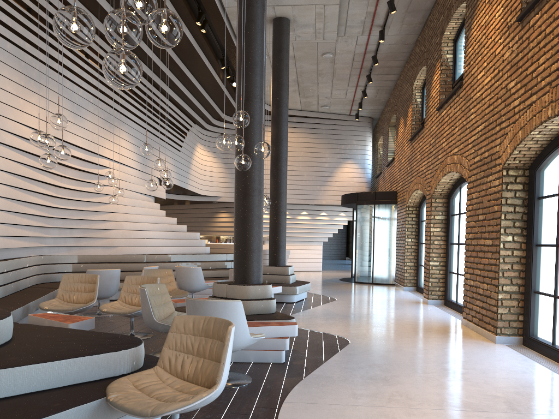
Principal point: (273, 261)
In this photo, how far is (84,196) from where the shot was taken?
9447mm

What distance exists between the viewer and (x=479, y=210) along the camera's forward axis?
6852 mm

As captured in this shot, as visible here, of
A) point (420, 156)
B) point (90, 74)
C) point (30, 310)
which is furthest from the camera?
point (420, 156)

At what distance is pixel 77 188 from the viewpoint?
9.13 meters

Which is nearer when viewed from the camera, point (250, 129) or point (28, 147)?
point (250, 129)

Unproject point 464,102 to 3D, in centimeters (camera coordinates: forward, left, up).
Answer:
(767, -303, 253)

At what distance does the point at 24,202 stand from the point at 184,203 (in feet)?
38.4

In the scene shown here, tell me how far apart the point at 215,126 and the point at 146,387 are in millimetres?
15906

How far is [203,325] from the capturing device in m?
3.10

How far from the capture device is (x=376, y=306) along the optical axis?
9404mm

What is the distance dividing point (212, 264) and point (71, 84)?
16.2 feet

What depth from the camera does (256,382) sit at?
4.29m

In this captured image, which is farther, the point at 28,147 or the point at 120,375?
the point at 28,147

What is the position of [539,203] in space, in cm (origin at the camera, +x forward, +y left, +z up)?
(581, -320, 70)

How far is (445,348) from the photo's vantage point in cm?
575

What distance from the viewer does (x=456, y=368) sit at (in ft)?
15.9

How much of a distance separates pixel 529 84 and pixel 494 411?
3.66m

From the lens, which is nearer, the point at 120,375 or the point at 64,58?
the point at 120,375

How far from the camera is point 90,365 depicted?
2914 mm

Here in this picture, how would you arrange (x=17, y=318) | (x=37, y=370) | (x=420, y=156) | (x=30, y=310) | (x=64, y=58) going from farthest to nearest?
(x=420, y=156) > (x=64, y=58) > (x=30, y=310) > (x=17, y=318) > (x=37, y=370)

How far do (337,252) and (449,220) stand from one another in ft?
84.9

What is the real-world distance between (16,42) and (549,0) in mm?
6693

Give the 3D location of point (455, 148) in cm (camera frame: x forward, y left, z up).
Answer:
(812, -306, 190)
